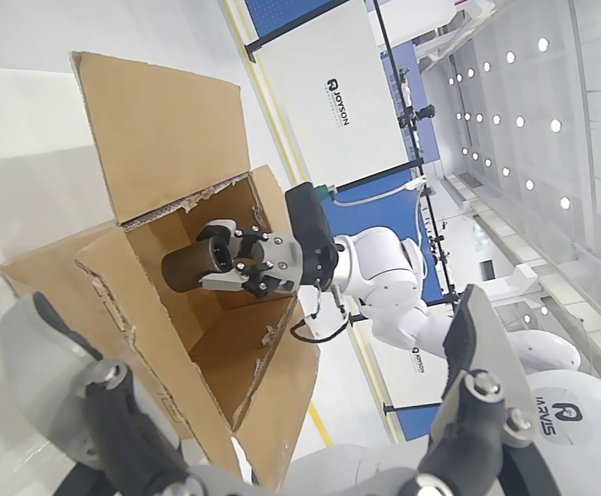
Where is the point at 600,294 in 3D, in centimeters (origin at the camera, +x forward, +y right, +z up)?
(516.4, 493.3, -73.2)

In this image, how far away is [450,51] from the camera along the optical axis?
274.28 inches

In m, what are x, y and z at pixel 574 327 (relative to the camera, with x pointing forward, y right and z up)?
(5.246, 4.580, -1.305)

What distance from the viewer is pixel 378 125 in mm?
2954

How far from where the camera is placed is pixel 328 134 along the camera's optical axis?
3067 mm

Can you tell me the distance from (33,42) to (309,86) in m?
2.167

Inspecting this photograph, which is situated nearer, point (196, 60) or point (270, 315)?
point (270, 315)

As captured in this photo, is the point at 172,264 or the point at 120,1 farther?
the point at 120,1

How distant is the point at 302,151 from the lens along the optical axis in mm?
3195

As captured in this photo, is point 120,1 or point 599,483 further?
point 120,1

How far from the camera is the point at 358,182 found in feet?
10.523

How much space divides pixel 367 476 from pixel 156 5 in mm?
2386

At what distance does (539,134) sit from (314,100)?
5207 mm

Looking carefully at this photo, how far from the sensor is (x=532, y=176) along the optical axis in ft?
21.088

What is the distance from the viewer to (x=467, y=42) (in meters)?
6.972

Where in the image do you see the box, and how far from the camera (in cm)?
(170,132), 32.6 cm

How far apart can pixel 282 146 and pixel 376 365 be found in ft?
8.577

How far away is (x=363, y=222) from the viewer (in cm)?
338.8
